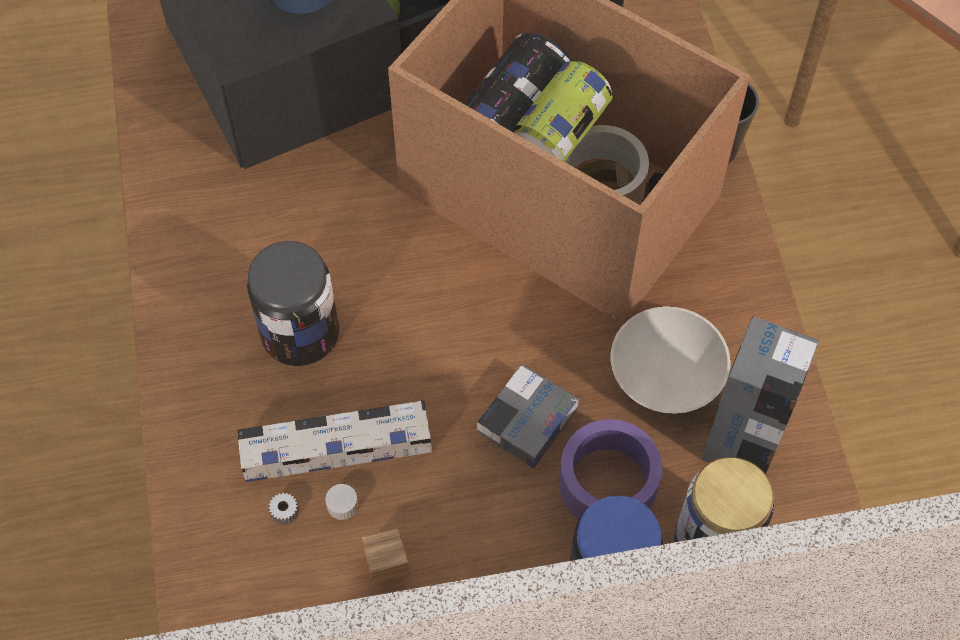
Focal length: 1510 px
Query: what is distance of the block seen at (386, 556) to the camera
Result: 4.8 feet
Query: Give me the range from the camera to the jar seen at (725, 500).
Result: 4.5 feet
Query: In this picture, how far from the camera is the bowl seen at (670, 360)?
Result: 5.2 feet
Query: I want to know how far pixel (176, 61) is from the camera.
Result: 5.9 feet
